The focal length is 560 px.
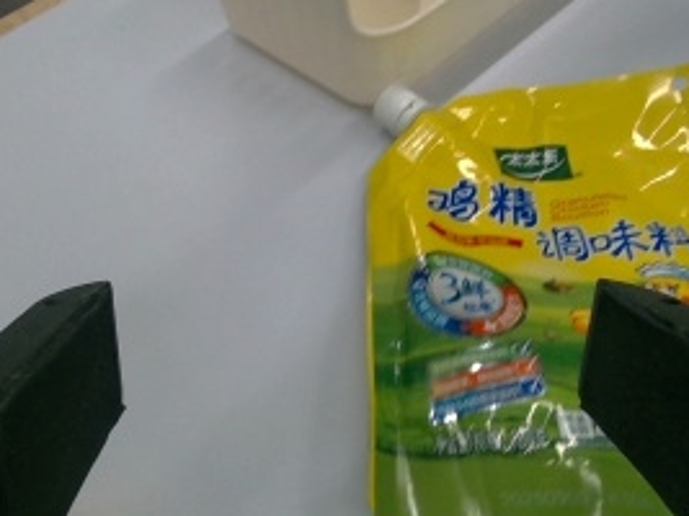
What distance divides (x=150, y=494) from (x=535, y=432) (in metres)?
0.128

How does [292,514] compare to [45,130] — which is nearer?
[292,514]

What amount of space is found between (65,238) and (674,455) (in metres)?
0.254

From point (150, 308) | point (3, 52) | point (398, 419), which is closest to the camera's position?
point (398, 419)

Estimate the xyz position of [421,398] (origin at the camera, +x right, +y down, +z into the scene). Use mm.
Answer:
(24, 45, 179)

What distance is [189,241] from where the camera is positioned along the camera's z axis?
0.249m

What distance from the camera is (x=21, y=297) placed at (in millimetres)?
236

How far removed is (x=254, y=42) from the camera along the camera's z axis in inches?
12.50

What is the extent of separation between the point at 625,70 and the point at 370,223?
6.49 inches

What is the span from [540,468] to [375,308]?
0.075 m

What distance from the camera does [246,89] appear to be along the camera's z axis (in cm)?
30.8

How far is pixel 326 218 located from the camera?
0.831 ft

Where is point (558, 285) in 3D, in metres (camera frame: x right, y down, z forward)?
(0.076, 0.010, 0.210)

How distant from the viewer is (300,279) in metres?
0.235

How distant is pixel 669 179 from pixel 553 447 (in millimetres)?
142

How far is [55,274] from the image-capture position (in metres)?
0.242

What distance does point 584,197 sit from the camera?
0.244 meters

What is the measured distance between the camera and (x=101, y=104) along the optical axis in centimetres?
30.8

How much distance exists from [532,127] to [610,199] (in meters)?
0.050

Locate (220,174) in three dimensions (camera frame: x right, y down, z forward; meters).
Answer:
(-0.061, -0.041, 0.273)

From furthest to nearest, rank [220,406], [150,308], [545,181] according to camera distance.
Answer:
[545,181] > [150,308] > [220,406]

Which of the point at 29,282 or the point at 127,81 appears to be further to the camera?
the point at 127,81
